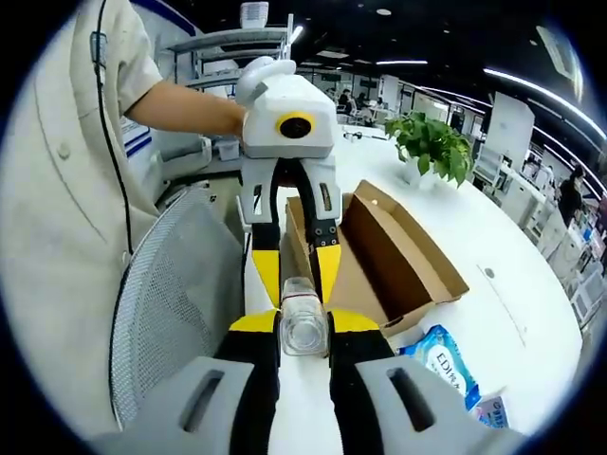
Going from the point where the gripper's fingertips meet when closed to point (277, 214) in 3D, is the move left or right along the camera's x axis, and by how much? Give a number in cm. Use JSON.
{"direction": "left", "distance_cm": 3.4}

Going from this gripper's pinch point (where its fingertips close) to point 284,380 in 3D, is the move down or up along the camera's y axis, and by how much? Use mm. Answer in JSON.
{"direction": "down", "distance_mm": 160}

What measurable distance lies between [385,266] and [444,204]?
0.497m

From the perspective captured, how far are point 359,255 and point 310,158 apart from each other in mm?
283

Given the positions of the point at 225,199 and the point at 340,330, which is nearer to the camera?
the point at 340,330

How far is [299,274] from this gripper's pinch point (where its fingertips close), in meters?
0.224

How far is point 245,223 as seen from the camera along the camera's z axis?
154mm

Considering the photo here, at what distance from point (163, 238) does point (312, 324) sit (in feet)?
0.758

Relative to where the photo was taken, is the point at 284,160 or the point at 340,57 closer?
the point at 284,160

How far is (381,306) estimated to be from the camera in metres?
0.308

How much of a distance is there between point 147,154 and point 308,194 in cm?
205.5

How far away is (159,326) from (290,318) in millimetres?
193

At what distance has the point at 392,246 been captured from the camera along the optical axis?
0.315 meters

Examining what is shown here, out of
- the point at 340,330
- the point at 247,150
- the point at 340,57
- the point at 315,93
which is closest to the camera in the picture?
the point at 340,330

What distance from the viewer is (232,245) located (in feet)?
1.254

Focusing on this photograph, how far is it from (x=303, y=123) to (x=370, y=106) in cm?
603.8

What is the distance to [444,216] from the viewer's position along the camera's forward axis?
54.6 centimetres

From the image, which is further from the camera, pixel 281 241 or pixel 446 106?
pixel 446 106

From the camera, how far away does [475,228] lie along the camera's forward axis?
19.85 inches

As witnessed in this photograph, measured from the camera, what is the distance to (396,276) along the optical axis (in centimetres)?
29.8

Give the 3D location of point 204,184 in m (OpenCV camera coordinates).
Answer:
(-1.172, -0.465, 2.099)

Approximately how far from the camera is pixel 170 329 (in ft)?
0.602

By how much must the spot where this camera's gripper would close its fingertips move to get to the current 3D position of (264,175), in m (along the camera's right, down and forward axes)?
(-0.046, -0.096, 0.036)

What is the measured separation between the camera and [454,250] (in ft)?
1.386

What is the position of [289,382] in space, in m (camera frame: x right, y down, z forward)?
(-0.020, 0.217, 0.209)

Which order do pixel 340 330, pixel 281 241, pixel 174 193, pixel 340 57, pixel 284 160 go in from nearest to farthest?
pixel 340 330 → pixel 284 160 → pixel 281 241 → pixel 174 193 → pixel 340 57

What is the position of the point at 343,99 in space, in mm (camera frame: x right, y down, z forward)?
(1191, -3802, 5133)
